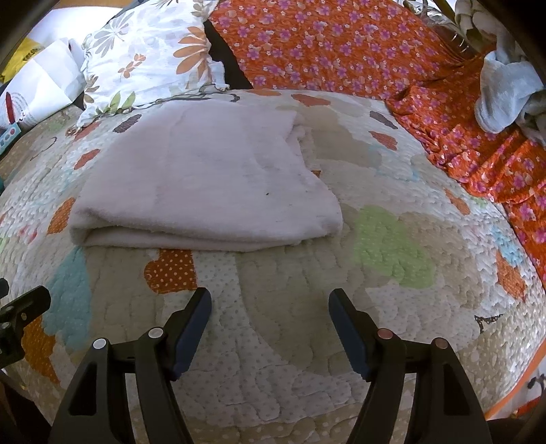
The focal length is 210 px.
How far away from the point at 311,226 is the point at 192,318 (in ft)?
0.311

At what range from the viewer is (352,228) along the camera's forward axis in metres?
0.173

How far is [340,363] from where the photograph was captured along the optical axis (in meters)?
0.104

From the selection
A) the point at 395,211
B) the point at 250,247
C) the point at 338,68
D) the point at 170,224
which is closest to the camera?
the point at 170,224

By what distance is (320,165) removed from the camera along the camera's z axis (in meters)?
0.238

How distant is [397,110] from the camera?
1.391 ft

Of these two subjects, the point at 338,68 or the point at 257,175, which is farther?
the point at 338,68

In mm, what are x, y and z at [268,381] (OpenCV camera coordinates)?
(-1, 84, 96)

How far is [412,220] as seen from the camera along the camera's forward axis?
0.620ft

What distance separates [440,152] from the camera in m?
0.293

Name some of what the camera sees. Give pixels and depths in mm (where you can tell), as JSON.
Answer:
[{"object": "pale blue garment", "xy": [505, 92]}, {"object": "heart-patterned quilt", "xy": [392, 239], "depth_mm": 169}, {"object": "orange flowered fabric", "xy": [324, 48]}, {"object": "flowered pillow", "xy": [147, 58]}, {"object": "pale pink cloth", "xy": [208, 184], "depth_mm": 146}]

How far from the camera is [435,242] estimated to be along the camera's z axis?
0.171 m

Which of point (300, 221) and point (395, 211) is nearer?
point (300, 221)

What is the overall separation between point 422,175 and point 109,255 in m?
0.409

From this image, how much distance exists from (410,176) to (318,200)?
207 mm

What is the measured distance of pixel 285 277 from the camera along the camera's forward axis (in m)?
0.139

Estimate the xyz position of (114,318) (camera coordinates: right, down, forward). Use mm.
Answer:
(-108, 59, 105)

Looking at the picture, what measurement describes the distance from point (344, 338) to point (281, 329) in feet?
0.145
